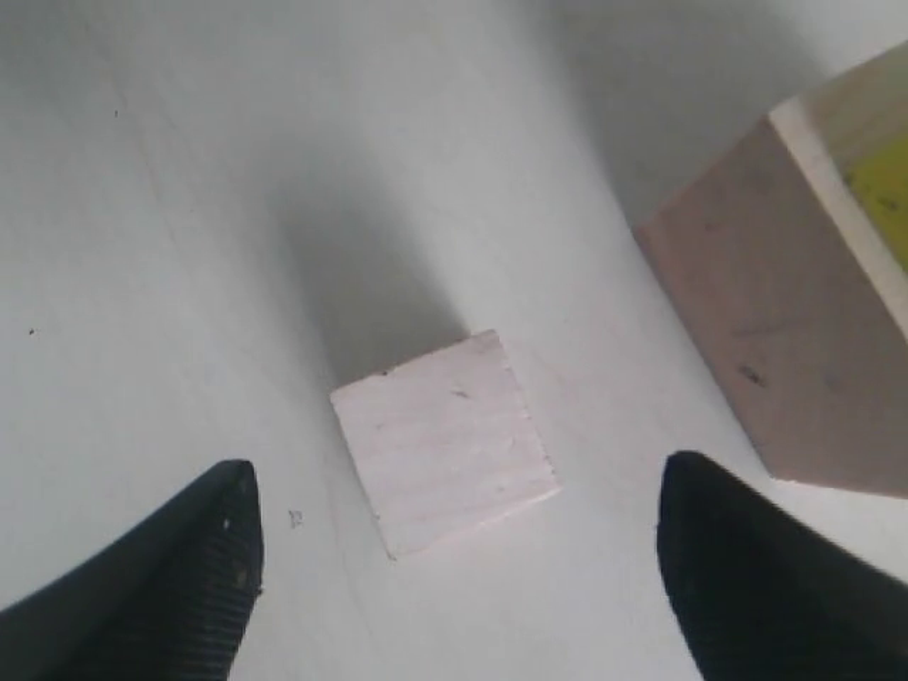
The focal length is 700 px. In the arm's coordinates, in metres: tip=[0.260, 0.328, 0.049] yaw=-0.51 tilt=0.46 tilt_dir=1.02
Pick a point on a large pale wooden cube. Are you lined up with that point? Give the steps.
Large pale wooden cube: at (446, 447)
Where the gripper would land: (453, 482)
Offset right in the picture ~ -0.002 m
Offset up in the picture ~ 0.007 m
Picture right, in the arm's axes = (cos(yaw), sin(yaw)) = (cos(-0.51), sin(-0.51)) = (0.873, -0.488)
Picture up, in the arm's axes = (-sin(yaw), cos(yaw)) = (0.488, 0.873)
Move = offset right * picture right + offset up * picture up = -0.002 * (0.873, -0.488) + 0.007 * (0.488, 0.873) = (0.002, 0.007) m
New position = tip + move = (0.260, 0.328) + (0.002, 0.007) = (0.262, 0.335) m
Distance to move = sqrt(0.002**2 + 0.007**2) = 0.007 m
Lined up (within 0.02 m)? 0.007 < 0.02, so yes
